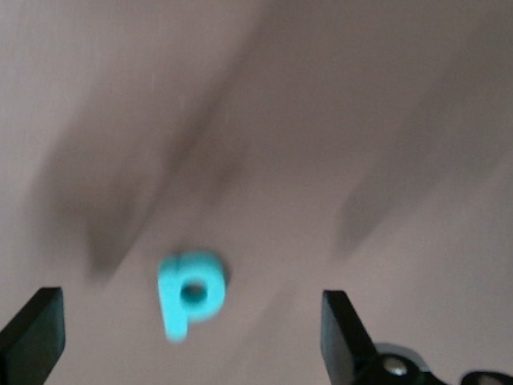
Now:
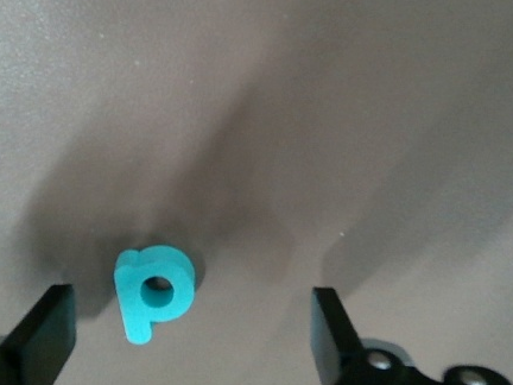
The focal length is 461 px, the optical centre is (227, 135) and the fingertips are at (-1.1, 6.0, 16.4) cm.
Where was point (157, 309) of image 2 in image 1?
[193, 309]
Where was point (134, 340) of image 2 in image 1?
[173, 338]
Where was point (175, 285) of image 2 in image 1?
[208, 290]
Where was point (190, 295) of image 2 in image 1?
[222, 295]
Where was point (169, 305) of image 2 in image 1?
[204, 305]
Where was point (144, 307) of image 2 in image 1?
[182, 308]
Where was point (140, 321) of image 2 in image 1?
[179, 321]
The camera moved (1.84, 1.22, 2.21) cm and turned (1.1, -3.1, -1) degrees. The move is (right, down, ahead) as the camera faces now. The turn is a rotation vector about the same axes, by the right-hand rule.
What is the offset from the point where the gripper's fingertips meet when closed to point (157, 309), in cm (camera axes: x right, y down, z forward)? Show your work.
In image 1: (193, 309)
Lens distortion: small
With the camera's turn undone = (193, 309) rotated by (-1.1, 3.1, 1) degrees = (215, 318)
Disparity in x = 215 - 157 = 58 px
Pixels from centre = 215 - 227 = -12 px
Depth = (focal length * move right - pixels from centre * move ahead) / disparity = (461 * 1.84 - (-12) * 2.21) / 58 = (848.24 - (-26.52)) / 58 = 874.76 / 58 = 15.1 cm
Right of the camera = (x - centre x) * depth / focal length = (157 - 227) * 15.1 / 461 = -2.3 cm
Down from the camera = (y - centre y) * depth / focal length = (309 - 135) * 15.1 / 461 = 5.7 cm
Offset = (right, down, depth) - fingertips = (-2.3, 5.7, 15.1) - (-1.1, 6.0, 16.4) = (-1.2, -0.3, -1.3) cm
Would closing now pinch that exact spot? yes
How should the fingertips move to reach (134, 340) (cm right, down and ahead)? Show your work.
In image 1: (173, 338)
Lens distortion: small
With the camera's turn undone = (173, 338) rotated by (-1.1, 3.1, 1) degrees = (194, 347)
Disparity in x = 194 - 134 = 60 px
Pixels from centre = 194 - 227 = -33 px
Depth = (focal length * move right - pixels from centre * move ahead) / disparity = (461 * 1.84 - (-33) * 2.21) / 60 = (848.24 - (-72.93)) / 60 = 921.17 / 60 = 15.4 cm
Right of the camera = (x - centre x) * depth / focal length = (134 - 227) * 15.4 / 461 = -3.1 cm
Down from the camera = (y - centre y) * depth / focal length = (340 - 135) * 15.4 / 461 = 6.8 cm
Offset = (right, down, depth) - fingertips = (-3.1, 6.8, 15.4) - (-1.1, 6.0, 16.4) = (-2.0, 0.8, -1.0) cm
Would closing now pinch that exact spot? maybe
